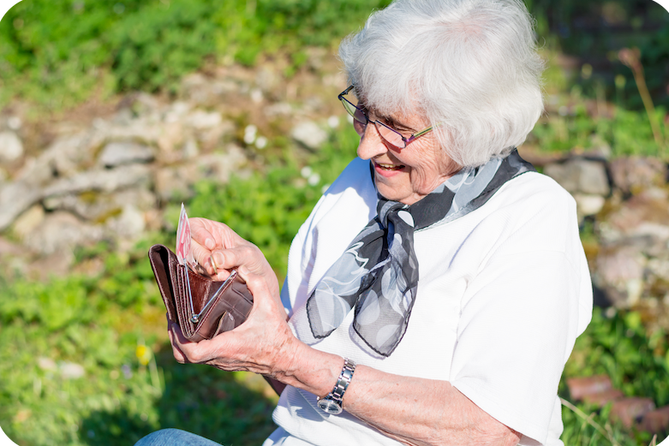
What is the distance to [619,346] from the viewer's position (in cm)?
314

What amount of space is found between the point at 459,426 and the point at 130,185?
4.07m

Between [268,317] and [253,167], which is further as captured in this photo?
[253,167]

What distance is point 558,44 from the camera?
22.2 ft

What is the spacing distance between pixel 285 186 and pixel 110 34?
2763 mm

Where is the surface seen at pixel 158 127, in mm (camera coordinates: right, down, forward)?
(-1611, -872, 5076)

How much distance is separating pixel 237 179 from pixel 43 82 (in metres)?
2.85

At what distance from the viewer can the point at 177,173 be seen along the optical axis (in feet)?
15.4

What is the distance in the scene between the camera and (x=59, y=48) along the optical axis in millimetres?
5533

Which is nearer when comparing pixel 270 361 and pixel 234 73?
pixel 270 361

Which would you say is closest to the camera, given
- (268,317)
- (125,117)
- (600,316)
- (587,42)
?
(268,317)

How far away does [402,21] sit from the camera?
61.9 inches

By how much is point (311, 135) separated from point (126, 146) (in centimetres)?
162

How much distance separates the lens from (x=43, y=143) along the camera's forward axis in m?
5.31

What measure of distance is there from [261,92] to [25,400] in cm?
342

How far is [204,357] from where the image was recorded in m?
1.33

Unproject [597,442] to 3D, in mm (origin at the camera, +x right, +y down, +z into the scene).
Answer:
(1139, 950, 2385)

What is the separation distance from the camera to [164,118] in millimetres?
5194

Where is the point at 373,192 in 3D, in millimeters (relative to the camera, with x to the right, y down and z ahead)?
(134, -105, 1886)

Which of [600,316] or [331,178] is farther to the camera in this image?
[331,178]

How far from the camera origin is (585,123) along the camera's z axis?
16.8 feet

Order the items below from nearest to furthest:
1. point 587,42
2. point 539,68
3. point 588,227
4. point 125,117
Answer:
point 539,68
point 588,227
point 125,117
point 587,42

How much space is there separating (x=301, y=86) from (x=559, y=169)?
8.71 ft
